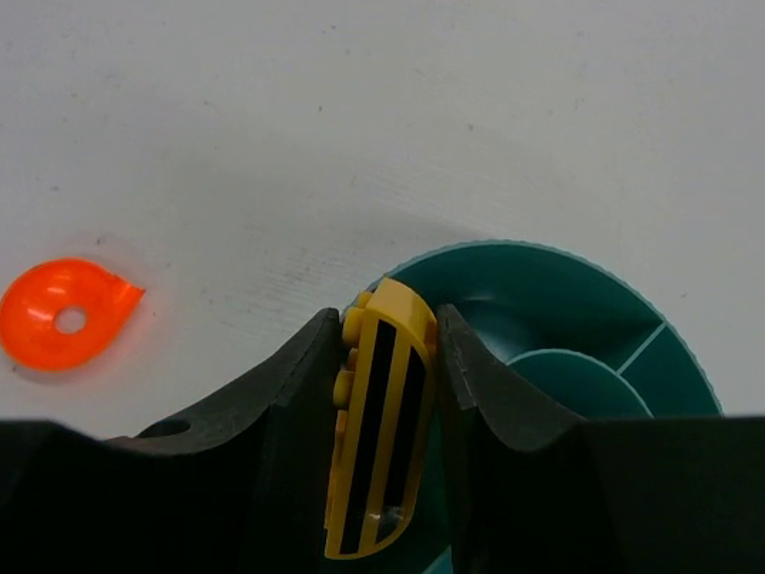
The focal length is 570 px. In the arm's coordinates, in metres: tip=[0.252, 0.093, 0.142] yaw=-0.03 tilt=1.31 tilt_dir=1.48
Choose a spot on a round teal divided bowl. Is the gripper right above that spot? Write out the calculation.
Round teal divided bowl: pixel (556, 316)
Going straight down, the gripper lands at: (389, 318)
Gap right in the picture ~ 0.078 m
Gap up in the picture ~ 0.024 m
Picture right, in the arm's axes = (cos(yaw), sin(yaw)) = (cos(-0.03), sin(-0.03)) = (1.000, -0.030)
Picture up, in the arm's axes = (-sin(yaw), cos(yaw)) = (0.030, 1.000)
Move = gap right * picture right + gap up * picture up = 0.078 * (1.000, -0.030) + 0.024 * (0.030, 1.000) = (0.079, 0.022) m
Target = tip + move = (0.252, 0.093) + (0.079, 0.022) = (0.331, 0.115) m
Length of the move = sqrt(0.079**2 + 0.022**2) = 0.082 m
Lined up (within 0.02 m)? 0.082 >= 0.02, so no
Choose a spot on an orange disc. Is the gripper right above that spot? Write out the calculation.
Orange disc: pixel (59, 291)
Going straight down, the gripper lands at: (389, 318)
Gap right in the picture ~ -0.124 m
Gap up in the picture ~ 0.038 m
Picture right, in the arm's axes = (cos(yaw), sin(yaw)) = (cos(-0.03), sin(-0.03)) = (1.000, -0.030)
Picture up, in the arm's axes = (-sin(yaw), cos(yaw)) = (0.030, 1.000)
Move = gap right * picture right + gap up * picture up = -0.124 * (1.000, -0.030) + 0.038 * (0.030, 1.000) = (-0.123, 0.042) m
Target = tip + move = (0.252, 0.093) + (-0.123, 0.042) = (0.129, 0.135) m
Length of the move = sqrt((-0.123)**2 + 0.042**2) = 0.130 m
Lined up (within 0.02 m)? 0.130 >= 0.02, so no
